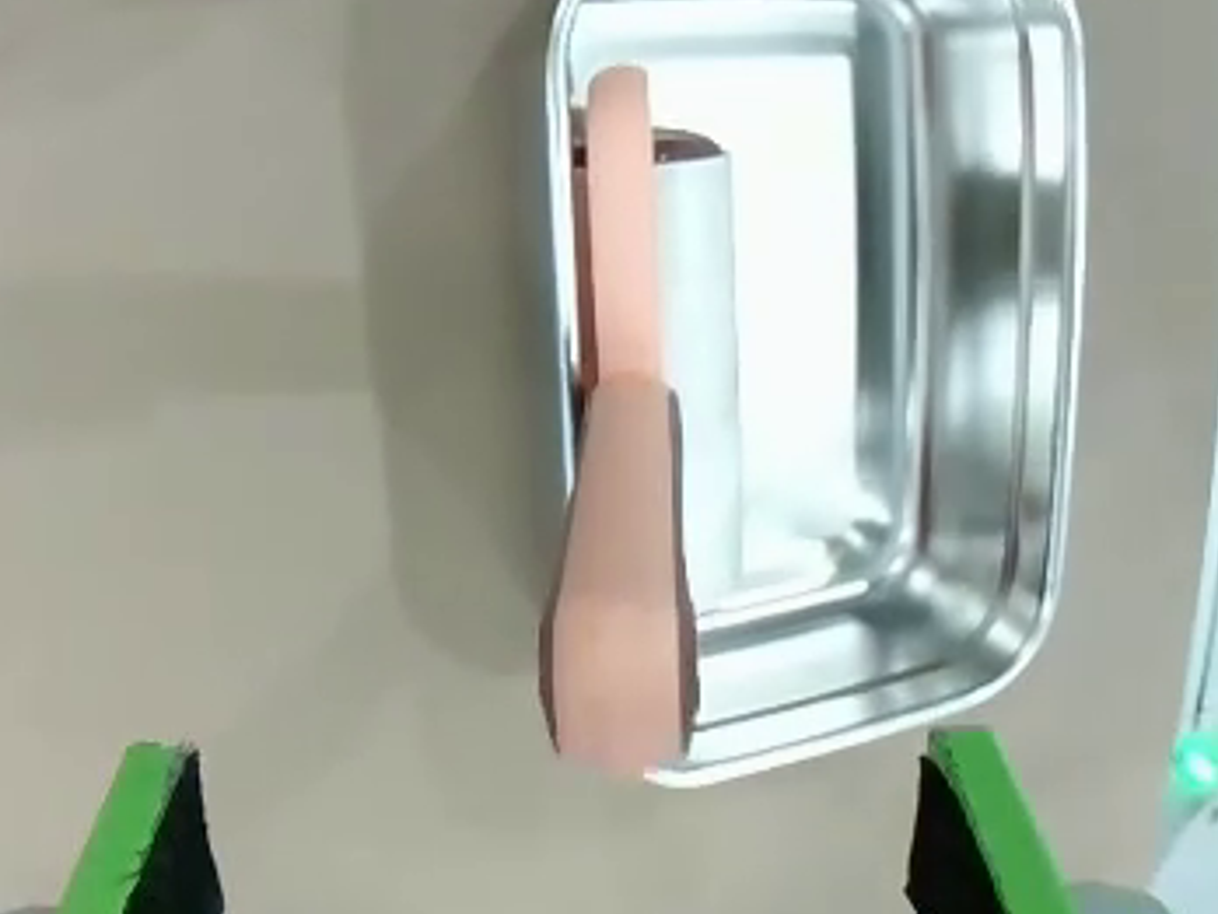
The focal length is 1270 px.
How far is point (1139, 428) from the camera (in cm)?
36.8
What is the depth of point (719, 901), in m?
0.363
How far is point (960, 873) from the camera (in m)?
0.117
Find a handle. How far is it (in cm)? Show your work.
Position in the image: (617, 586)
Edges: (616, 68), (616, 775)
Span in pixels = 775 - 68 = 707 px
Actual span ≈ 13.0 cm
Depth = focal length * actual span / span in pixels = 1270 * 13.0 / 707 = 23.4 cm
